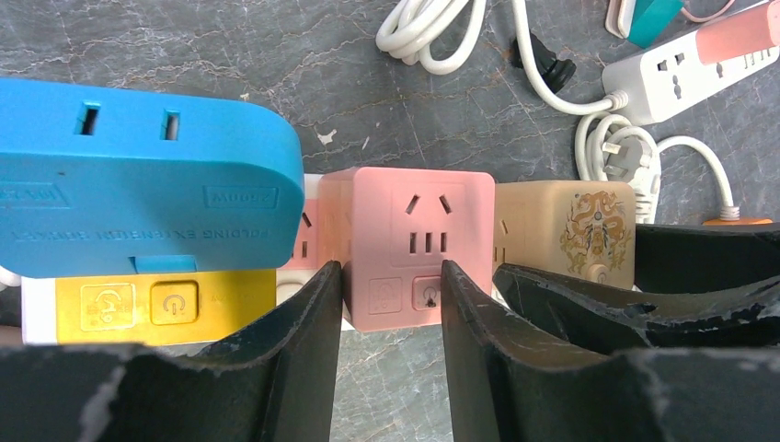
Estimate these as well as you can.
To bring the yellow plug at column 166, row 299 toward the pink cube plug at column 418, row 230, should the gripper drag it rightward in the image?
yes
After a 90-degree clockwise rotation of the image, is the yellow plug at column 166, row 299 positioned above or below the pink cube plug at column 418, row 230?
above
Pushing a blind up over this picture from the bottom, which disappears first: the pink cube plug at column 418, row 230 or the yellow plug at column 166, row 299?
the yellow plug
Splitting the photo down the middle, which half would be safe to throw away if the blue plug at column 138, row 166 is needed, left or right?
right
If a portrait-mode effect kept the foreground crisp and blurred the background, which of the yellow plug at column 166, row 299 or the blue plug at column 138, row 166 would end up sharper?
the blue plug
